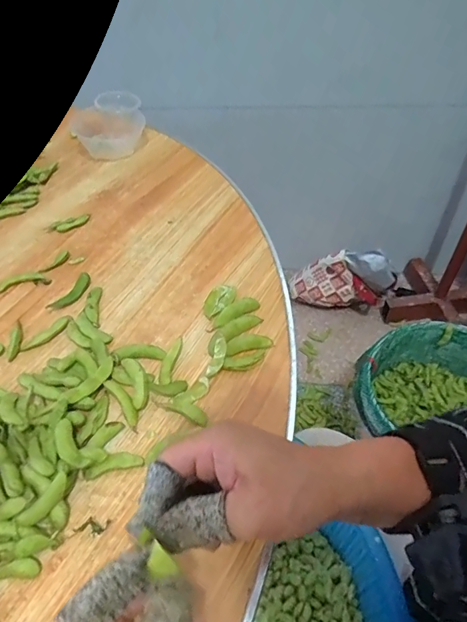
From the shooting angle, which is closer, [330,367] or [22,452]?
[22,452]

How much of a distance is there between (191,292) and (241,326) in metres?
0.080

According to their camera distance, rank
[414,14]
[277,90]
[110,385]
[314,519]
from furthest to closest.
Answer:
[277,90] → [414,14] → [110,385] → [314,519]

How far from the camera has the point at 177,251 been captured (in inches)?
19.03

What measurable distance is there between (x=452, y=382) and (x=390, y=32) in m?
0.747

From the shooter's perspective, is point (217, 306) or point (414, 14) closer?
point (217, 306)

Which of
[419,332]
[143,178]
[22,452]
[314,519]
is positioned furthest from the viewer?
[419,332]

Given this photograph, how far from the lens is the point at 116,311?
431 millimetres

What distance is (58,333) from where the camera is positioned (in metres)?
0.407

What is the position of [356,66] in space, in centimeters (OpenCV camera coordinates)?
(32.0, -63.5, 108.3)

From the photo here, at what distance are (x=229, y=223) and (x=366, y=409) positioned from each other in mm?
475

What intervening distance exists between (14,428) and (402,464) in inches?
10.89

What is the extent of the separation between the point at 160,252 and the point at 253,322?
157 millimetres

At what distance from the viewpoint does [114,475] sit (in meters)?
0.317

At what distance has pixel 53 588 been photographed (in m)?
0.276

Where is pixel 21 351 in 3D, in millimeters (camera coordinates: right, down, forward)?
(-204, 39, 402)

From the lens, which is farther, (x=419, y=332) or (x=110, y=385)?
(x=419, y=332)

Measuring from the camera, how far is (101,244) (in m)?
0.502

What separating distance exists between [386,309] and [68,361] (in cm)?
114.4

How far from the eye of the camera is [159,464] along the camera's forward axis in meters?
0.236

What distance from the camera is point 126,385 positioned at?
1.207 feet

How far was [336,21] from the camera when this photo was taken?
990mm

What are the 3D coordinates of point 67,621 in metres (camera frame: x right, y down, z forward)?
(-0.069, 0.129, 0.173)
